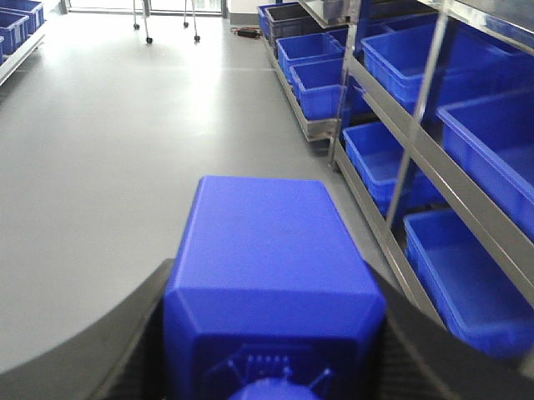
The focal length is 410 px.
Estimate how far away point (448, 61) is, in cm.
109.9
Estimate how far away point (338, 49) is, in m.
2.378
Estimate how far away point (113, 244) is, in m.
1.575
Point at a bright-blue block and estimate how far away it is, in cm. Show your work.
Pixel: (273, 295)
Edges: (167, 288), (377, 288)
Size in pixels = 377 - 167 = 210 px
Physical size ≈ 4.5 cm
Distance from the camera = focal length · physical size / size in pixels = 410 · 4.5 / 210 = 8.8 cm
